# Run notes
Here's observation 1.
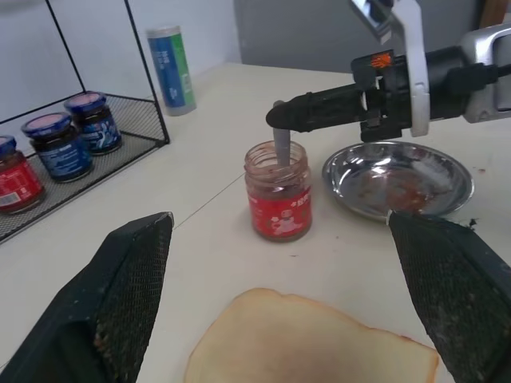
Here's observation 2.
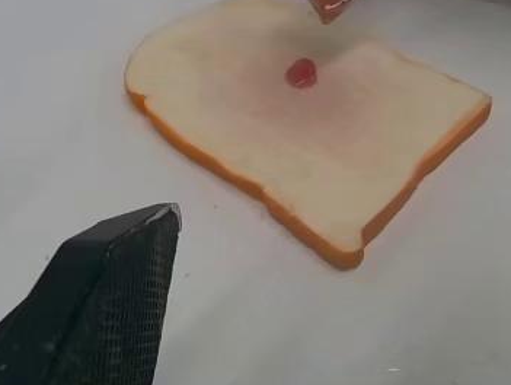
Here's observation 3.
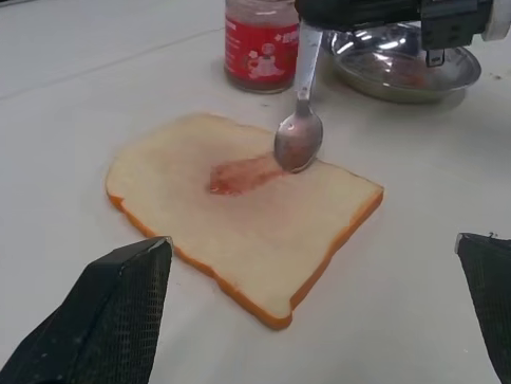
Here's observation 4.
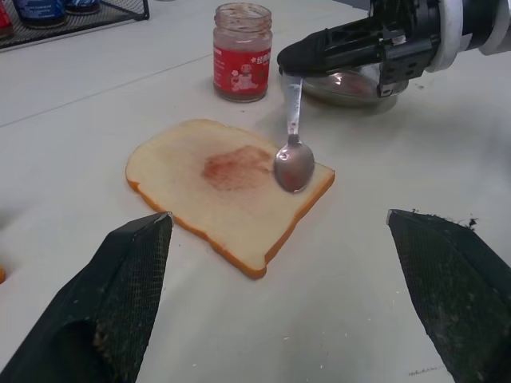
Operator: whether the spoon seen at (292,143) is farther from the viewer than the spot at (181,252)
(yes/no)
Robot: yes
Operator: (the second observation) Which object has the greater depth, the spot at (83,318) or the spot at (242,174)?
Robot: the spot at (242,174)
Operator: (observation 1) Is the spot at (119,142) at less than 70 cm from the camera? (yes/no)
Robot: yes
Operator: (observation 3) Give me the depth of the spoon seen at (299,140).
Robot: 24.0 cm
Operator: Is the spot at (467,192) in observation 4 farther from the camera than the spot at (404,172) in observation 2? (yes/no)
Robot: yes
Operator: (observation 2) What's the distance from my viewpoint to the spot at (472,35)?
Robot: 28.6 cm
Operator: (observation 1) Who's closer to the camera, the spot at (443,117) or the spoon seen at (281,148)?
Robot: the spot at (443,117)
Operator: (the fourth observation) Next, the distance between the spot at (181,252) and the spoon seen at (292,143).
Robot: 11.5 cm
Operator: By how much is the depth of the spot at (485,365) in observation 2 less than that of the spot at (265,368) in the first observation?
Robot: 3.0 cm
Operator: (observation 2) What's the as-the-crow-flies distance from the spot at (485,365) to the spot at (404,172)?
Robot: 7.3 cm
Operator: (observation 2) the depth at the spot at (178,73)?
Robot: 24.2 cm
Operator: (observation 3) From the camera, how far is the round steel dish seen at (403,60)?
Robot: 38.0 cm
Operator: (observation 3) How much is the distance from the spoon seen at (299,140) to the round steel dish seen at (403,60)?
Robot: 20.0 cm
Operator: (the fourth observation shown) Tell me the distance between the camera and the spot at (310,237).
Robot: 20.7 cm
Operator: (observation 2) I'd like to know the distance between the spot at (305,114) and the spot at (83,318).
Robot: 16.9 cm
